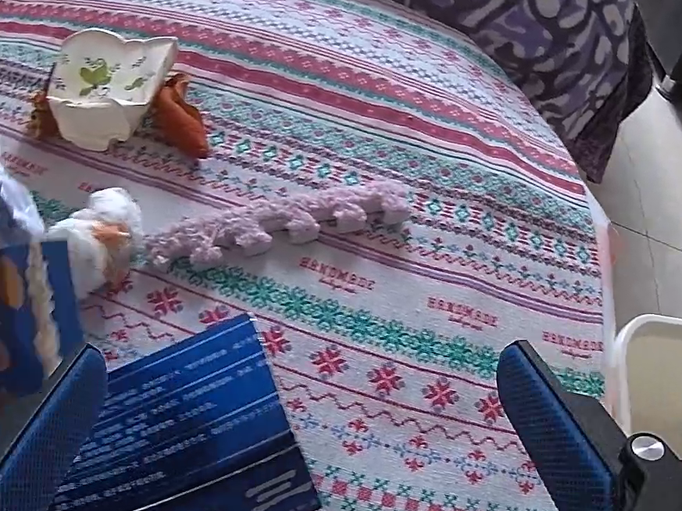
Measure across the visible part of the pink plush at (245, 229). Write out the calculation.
Physical size ≈ 15.1 cm
Opposite edges: (145, 253), (409, 192)
Apparent size = √((409 − 145)² + (253 − 192)²) = 271 px
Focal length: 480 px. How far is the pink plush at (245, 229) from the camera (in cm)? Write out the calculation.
Distance = focal length × physical size / apparent size = 480 × 15.1 / 271 = 26.7 cm
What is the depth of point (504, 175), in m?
0.309
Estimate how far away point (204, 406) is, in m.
0.151
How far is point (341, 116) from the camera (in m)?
0.332
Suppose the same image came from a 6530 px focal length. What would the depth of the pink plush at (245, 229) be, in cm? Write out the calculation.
Distance = focal length × physical size / apparent size = 6530 × 15.1 / 271 = 363.8 cm
